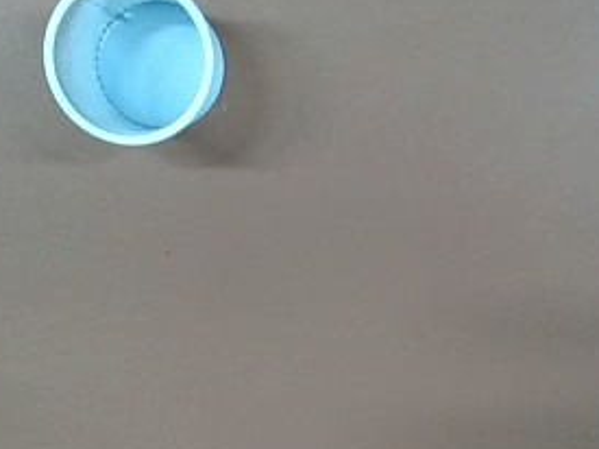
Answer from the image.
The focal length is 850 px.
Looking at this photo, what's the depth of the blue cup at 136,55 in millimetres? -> roughly 549 mm
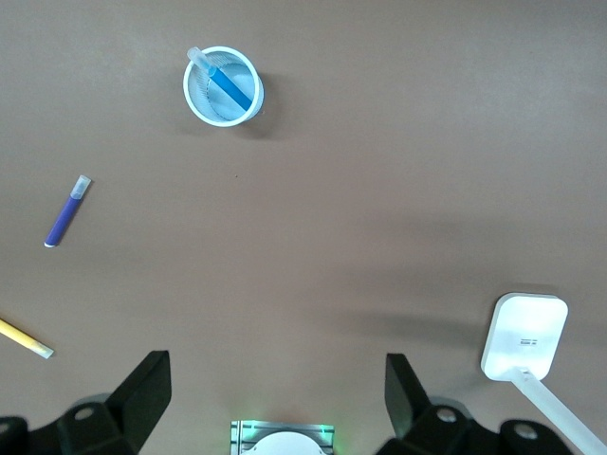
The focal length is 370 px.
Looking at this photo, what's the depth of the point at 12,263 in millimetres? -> roughly 589 mm
